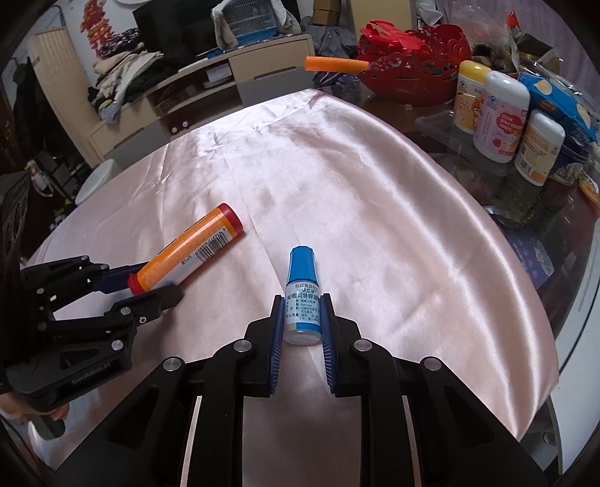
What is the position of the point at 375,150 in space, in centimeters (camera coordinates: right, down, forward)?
(7.1, -8.9, 19.3)

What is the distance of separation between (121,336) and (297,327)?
0.098 meters

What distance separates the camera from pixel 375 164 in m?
0.187

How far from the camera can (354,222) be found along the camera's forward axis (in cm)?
16.3

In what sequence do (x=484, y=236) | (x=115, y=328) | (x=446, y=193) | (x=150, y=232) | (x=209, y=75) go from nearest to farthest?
(x=115, y=328), (x=484, y=236), (x=446, y=193), (x=150, y=232), (x=209, y=75)

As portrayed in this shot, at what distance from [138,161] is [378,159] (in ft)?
1.348

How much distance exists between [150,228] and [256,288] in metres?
0.151

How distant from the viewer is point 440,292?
119mm

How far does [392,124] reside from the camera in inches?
9.72

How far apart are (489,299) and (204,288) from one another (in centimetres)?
19.0

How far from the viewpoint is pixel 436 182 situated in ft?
0.480

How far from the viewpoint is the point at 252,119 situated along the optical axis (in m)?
0.308

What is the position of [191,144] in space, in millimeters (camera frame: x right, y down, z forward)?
(-170, -161, 309)

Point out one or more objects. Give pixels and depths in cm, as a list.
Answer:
- small blue-capped eye drop bottle (302,295): 11.3 cm

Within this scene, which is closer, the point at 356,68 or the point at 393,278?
the point at 393,278

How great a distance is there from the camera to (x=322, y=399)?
0.101m

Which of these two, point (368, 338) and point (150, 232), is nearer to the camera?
point (368, 338)

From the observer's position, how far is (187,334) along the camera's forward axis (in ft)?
0.444
